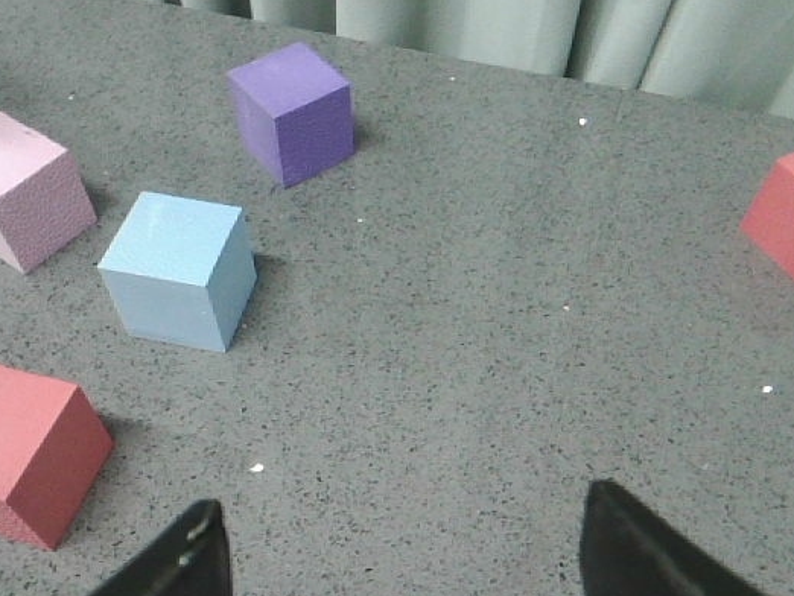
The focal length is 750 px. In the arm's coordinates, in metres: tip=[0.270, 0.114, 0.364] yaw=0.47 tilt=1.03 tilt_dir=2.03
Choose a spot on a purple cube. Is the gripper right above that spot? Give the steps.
Purple cube: at (292, 102)
Where the gripper would land: below the image
Error right in the image ≈ -0.071 m
Error up in the image ≈ 0.373 m
Image right, in the arm's axes = (cos(yaw), sin(yaw)) = (cos(0.47), sin(0.47)) = (0.892, 0.453)
Image up, in the arm's axes = (-sin(yaw), cos(yaw)) = (-0.453, 0.892)
Move = error right × image right + error up × image up = -0.071 × (0.892, 0.453) + 0.373 × (-0.453, 0.892) = (-0.232, 0.301) m
Goal = tip + move = (0.270, 0.114) + (-0.232, 0.301) = (0.038, 0.415) m
Distance to move = √((-0.232)² + 0.301²) = 0.380 m
Lined up (within 0.02 m)? 0.380 ≥ 0.02, so no
